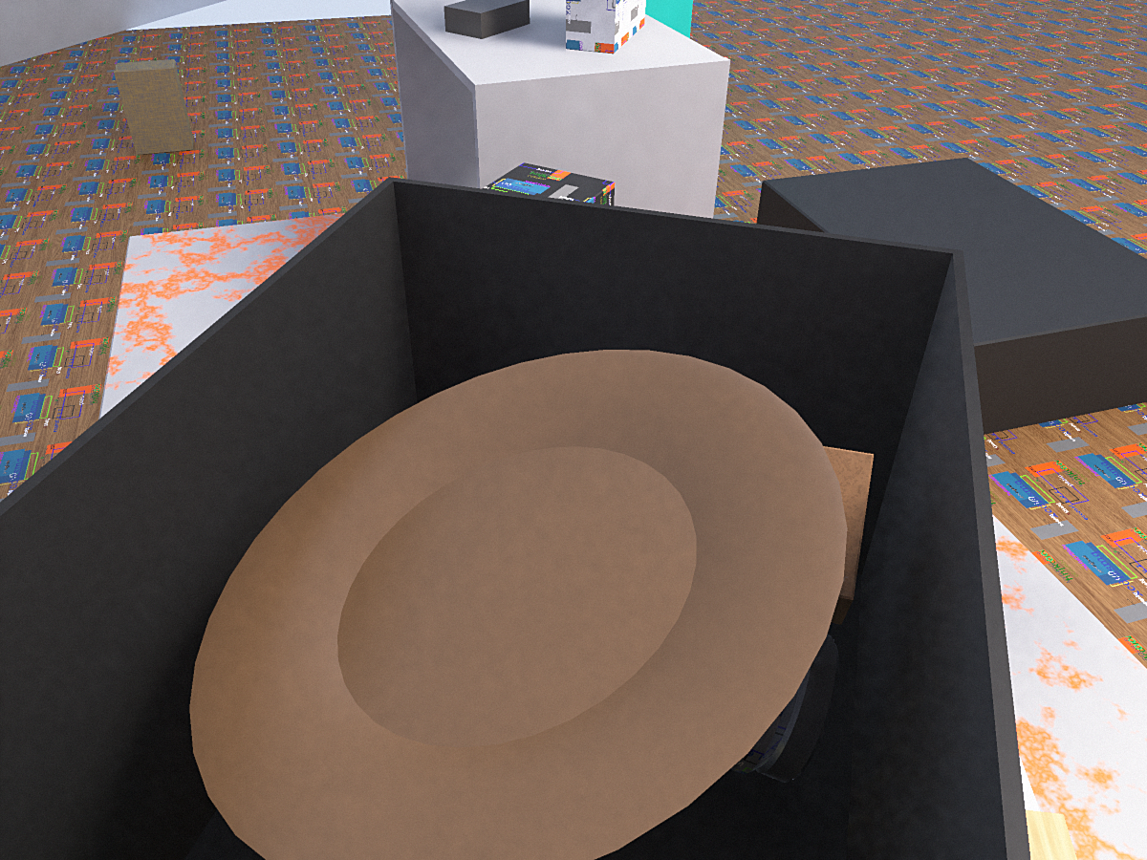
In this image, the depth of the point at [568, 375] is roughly 40.5 cm.
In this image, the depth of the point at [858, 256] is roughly 45.4 cm.
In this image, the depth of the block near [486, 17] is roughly 73.0 cm.
